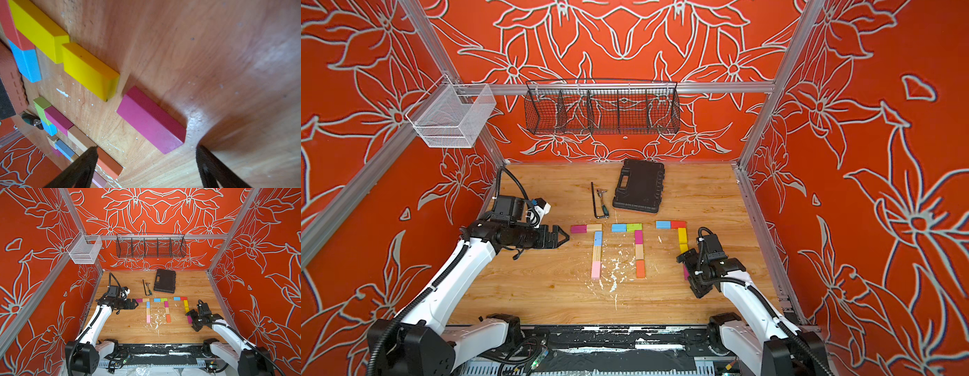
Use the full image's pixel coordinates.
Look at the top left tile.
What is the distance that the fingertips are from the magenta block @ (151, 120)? Roughly 1.2 in.
